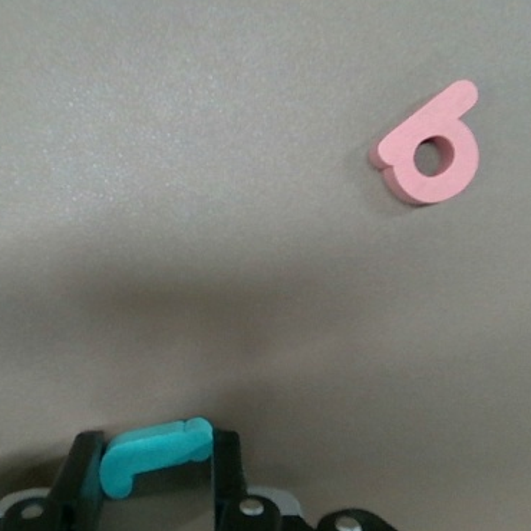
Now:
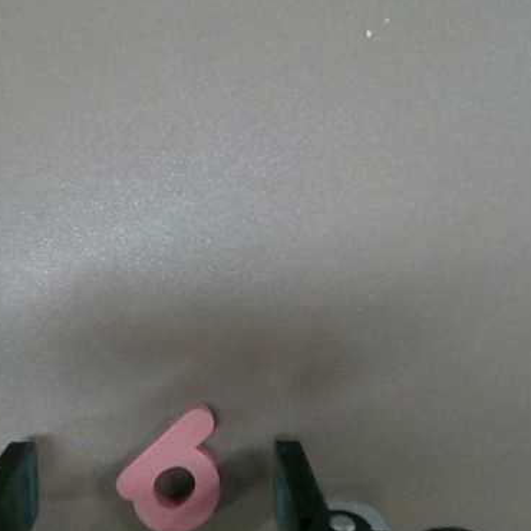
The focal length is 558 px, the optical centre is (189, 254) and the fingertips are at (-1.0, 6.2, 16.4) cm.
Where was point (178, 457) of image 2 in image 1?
[440, 126]
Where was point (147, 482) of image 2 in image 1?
[408, 149]
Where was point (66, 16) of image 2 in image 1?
out of view
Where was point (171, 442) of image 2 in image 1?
[434, 112]
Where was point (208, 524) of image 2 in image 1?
[465, 195]
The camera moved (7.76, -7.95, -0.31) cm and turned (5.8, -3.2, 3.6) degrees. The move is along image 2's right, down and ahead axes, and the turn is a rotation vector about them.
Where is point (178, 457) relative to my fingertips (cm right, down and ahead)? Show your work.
Match in image 1: (440, 126)
Lens distortion: small
With the camera's turn undone = (440, 126) rotated by (-5.8, 3.2, -3.6) degrees = (466, 165)
Disparity in y = 165 − 457 = -292 px
Pixels from centre = 165 − 254 = -89 px
Depth = (focal length × move down − pixels from centre × move ahead) / disparity = (558 × (-7.95) − (-89) × (-0.31)) / (-292) = (-4436.1 − 27.59) / (-292) = -4463.69 / (-292) = 15.3 cm
Right of the camera = (x − centre x) × depth / focal length = (178 − 189) × 15.3 / 558 = -0.3 cm
Down from the camera = (y − centre y) × depth / focal length = (457 − 254) × 15.3 / 558 = 5.6 cm
Offset = (right, down, depth) − fingertips = (-0.3, 5.6, 15.3) − (-1.0, 6.2, 16.4) = (0.7, -0.6, -1.1) cm
Between the fingers? yes
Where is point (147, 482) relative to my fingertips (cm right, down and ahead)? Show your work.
Match in image 1: (408, 149)
Lens distortion: small
With the camera's turn undone = (408, 149) rotated by (-5.8, 3.2, -3.6) degrees = (436, 190)
Disparity in y = 190 − 482 = -292 px
Pixels from centre = 190 − 254 = -64 px
Depth = (focal length × move down − pixels from centre × move ahead) / disparity = (558 × (-7.95) − (-64) × (-0.31)) / (-292) = (-4436.1 − 19.84) / (-292) = -4455.94 / (-292) = 15.3 cm
Right of the camera = (x − centre x) × depth / focal length = (147 − 189) × 15.3 / 558 = -1.2 cm
Down from the camera = (y − centre y) × depth / focal length = (482 − 254) × 15.3 / 558 = 6.3 cm
Offset = (right, down, depth) − fingertips = (-1.2, 6.3, 15.3) − (-1.0, 6.2, 16.4) = (-0.2, 0.1, -1.1) cm
Between the fingers? yes
